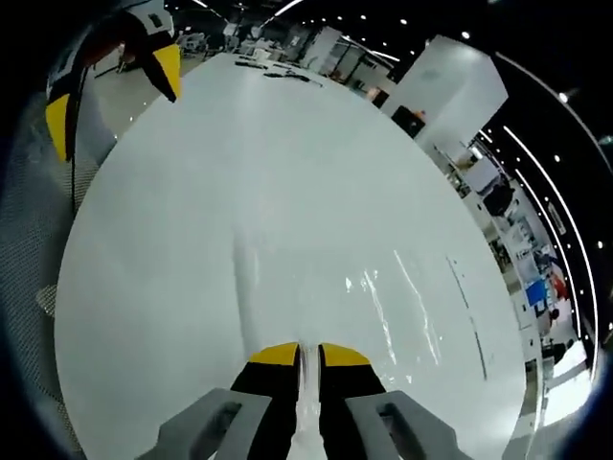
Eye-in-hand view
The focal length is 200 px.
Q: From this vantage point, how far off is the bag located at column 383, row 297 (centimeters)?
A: Depth: 21.0cm.
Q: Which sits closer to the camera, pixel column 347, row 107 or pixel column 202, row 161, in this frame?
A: Pixel column 202, row 161 is nearer.
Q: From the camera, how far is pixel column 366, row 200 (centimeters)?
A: I'd estimate 30.2cm.
